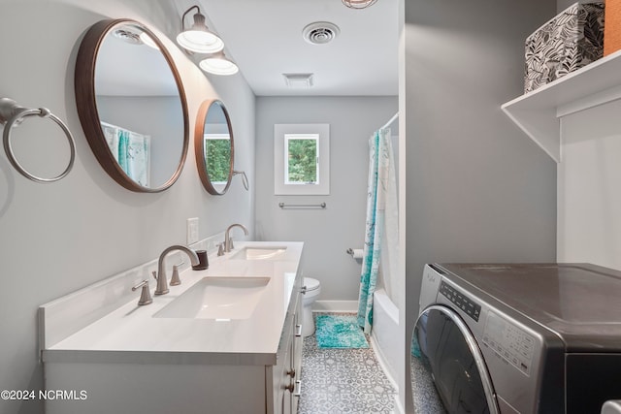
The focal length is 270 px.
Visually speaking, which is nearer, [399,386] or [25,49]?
[25,49]

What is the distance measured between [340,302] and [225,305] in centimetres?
202

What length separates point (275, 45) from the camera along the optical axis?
194 centimetres

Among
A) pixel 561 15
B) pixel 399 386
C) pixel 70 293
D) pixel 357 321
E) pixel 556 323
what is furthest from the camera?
pixel 357 321

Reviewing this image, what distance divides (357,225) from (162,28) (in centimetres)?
231

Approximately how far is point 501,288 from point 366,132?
2364mm

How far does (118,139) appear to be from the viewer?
2.88 ft

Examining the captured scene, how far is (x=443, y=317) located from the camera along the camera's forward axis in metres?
0.83

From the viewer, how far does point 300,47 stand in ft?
6.41

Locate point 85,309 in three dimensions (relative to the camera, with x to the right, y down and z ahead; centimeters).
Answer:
(-63, 29, 76)

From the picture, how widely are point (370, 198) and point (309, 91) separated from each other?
130 cm

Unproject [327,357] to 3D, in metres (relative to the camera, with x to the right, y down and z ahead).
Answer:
(0.13, 1.17, 2.10)

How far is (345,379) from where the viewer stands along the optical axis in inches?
73.1

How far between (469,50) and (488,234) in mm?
938

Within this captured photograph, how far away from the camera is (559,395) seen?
51cm

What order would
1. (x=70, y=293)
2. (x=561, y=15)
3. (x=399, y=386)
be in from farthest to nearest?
(x=399, y=386) > (x=561, y=15) > (x=70, y=293)

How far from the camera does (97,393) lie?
2.09ft

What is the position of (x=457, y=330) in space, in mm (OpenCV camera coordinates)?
(406, 341, 748)

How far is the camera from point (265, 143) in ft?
9.62

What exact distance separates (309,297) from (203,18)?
2017 mm

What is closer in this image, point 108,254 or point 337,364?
point 108,254

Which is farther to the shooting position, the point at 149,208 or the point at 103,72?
the point at 149,208

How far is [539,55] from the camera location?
111 centimetres
